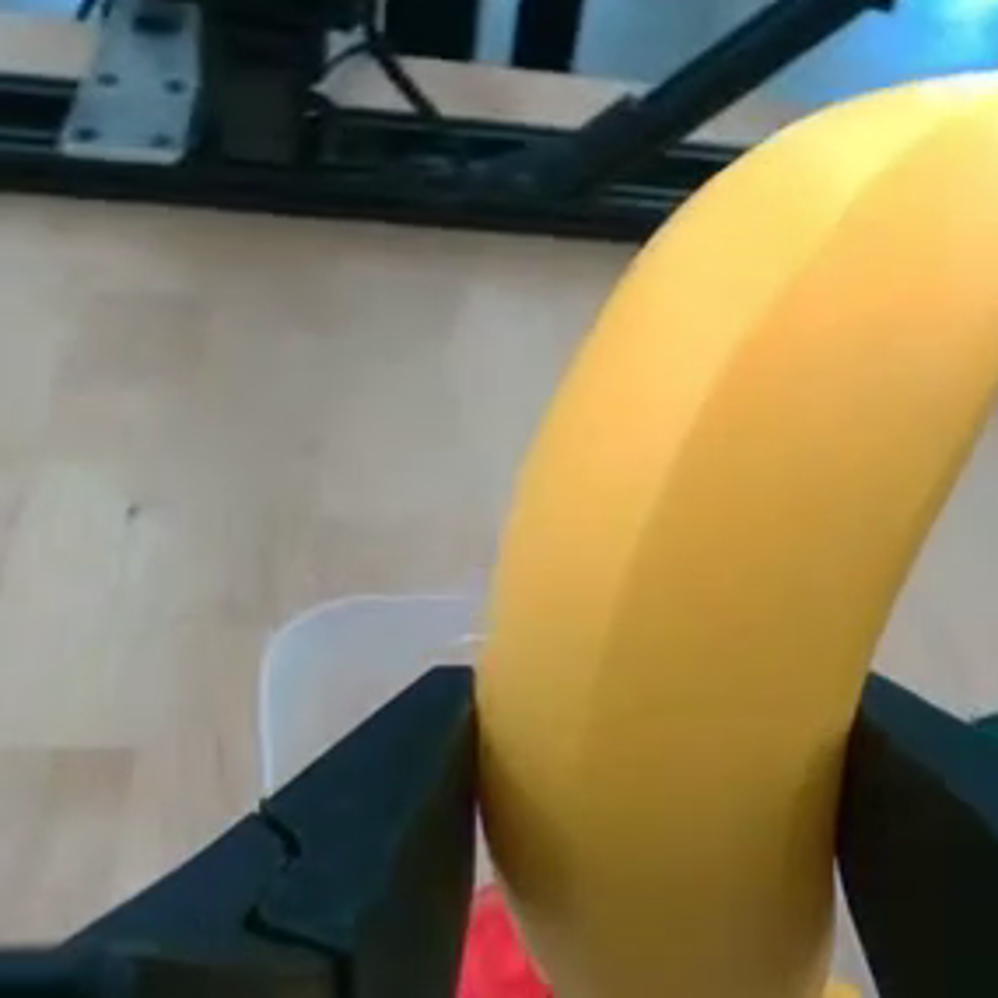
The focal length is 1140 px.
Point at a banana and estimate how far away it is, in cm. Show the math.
Pixel: (761, 558)
Endpoints: (515, 486), (897, 588)
Apparent size = sqrt((897 - 515)^2 + (588 - 486)^2) = 395 px
Actual size: about 3.3 cm
Depth = focal length * actual size / apparent size = 1140 * 3.3 / 395 = 9.5 cm
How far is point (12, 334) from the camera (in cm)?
42.1
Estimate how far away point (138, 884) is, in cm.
28.7
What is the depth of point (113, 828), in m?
0.295
